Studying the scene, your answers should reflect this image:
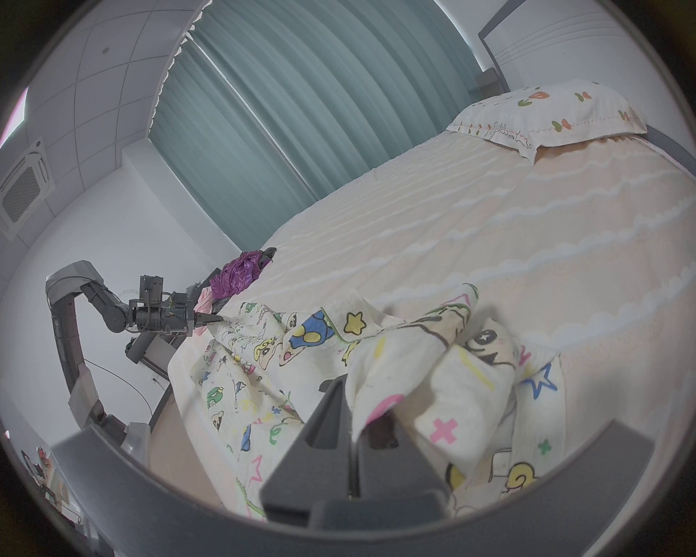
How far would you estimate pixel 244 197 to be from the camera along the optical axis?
1.888m

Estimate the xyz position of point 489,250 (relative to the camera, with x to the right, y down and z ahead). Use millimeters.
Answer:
(147, -29, 165)

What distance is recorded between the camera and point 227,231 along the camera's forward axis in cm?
238.5

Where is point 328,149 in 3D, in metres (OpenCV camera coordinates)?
(-0.155, -1.062, 1.350)

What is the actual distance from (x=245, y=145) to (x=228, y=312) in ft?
5.640

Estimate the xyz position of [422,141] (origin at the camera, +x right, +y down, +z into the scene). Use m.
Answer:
(0.546, -1.003, 1.122)

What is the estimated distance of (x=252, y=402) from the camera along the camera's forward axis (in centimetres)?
15.0

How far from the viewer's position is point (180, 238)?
77.63 inches

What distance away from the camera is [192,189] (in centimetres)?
196.8

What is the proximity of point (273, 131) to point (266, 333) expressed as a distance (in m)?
1.786

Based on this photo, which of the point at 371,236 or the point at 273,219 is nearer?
the point at 371,236

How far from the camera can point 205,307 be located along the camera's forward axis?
71.9 centimetres

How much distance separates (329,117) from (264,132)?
0.630 m

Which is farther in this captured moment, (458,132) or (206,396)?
(458,132)

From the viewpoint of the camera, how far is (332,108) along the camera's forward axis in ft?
3.626

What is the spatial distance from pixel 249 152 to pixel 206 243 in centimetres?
144.9

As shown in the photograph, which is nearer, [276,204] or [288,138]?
[288,138]

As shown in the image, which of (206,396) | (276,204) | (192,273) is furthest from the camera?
(192,273)

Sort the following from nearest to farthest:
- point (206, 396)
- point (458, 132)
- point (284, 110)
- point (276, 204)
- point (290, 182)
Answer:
point (206, 396) < point (458, 132) < point (284, 110) < point (290, 182) < point (276, 204)

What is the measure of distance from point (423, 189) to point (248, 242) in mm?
2590

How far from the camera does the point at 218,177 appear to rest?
176.3 centimetres

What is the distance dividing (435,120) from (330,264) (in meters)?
1.437

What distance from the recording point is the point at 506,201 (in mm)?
191
